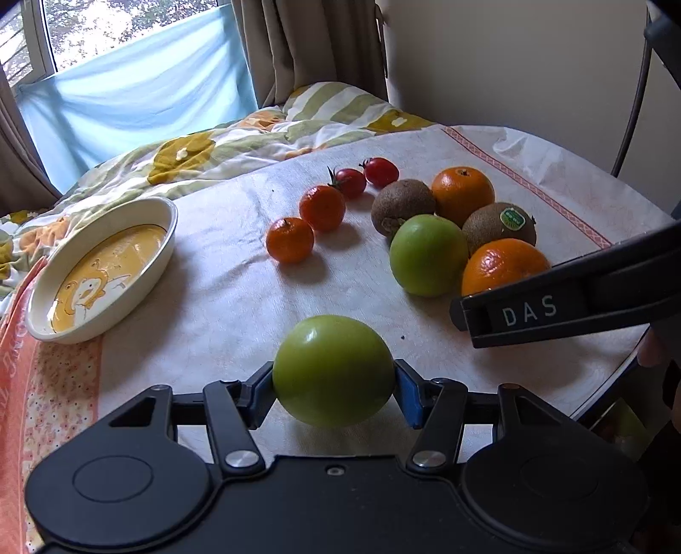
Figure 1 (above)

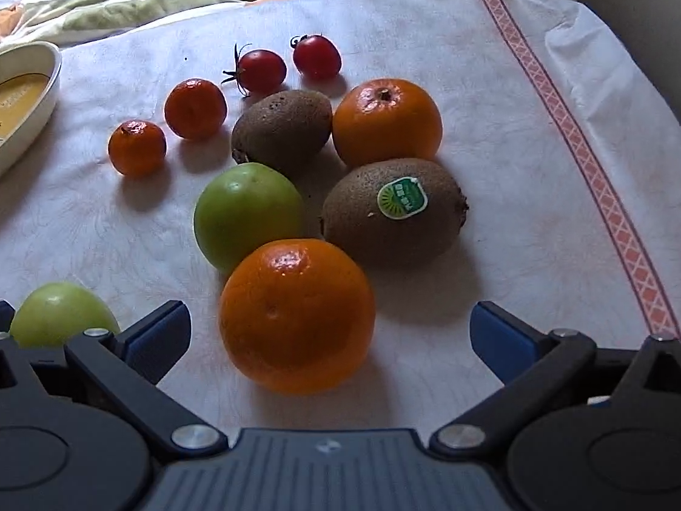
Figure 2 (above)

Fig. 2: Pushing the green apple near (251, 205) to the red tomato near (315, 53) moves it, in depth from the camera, farther
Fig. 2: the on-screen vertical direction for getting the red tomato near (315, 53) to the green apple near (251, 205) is down
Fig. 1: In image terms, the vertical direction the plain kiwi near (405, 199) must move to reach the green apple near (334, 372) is down.
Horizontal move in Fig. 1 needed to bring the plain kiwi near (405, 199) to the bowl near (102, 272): left.
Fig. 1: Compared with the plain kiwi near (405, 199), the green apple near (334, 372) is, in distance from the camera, closer.
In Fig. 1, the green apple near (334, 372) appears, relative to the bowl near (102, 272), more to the right.
